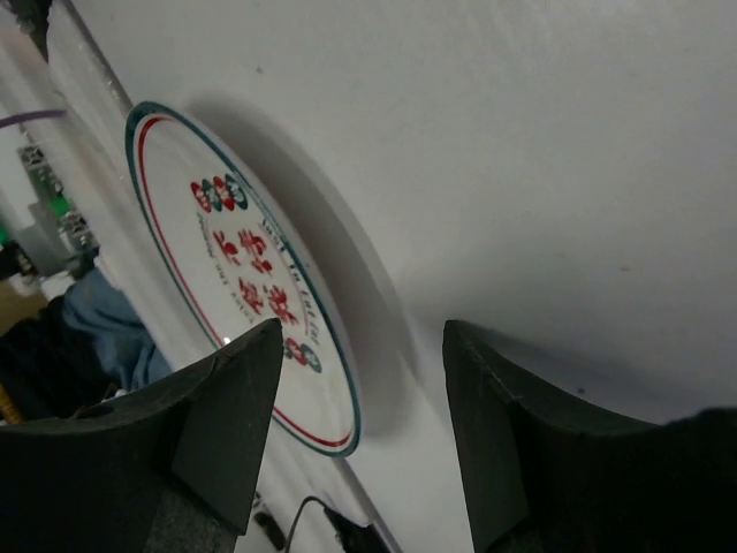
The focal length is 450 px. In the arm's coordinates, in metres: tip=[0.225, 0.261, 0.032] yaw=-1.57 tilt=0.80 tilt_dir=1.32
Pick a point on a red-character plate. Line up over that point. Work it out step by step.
Red-character plate: pixel (242, 267)
Spot straight below the gripper: (404, 299)
Offset right in the picture ≈ -0.120 m
Offset up in the picture ≈ -0.052 m (as if seen from straight overhead; perspective puts the point's pixel above the landing spot)
Picture right, in the arm's axes = (cos(yaw), sin(yaw)) = (cos(-1.57), sin(-1.57)) = (0.001, -1.000)
Picture up, in the arm's axes = (-sin(yaw), cos(yaw)) = (1.000, 0.001)
Move = offset right * picture right + offset up * picture up = -0.120 * (0.001, -1.000) + (-0.052) * (1.000, 0.001) = (-0.052, 0.120) m
Target = tip + move = (0.225, 0.261) + (-0.052, 0.120) = (0.173, 0.381) m
Distance to move = sqrt((-0.052)^2 + 0.120^2) = 0.131 m
Lined up already (within 0.02 m)? 0.131 >= 0.02, so no
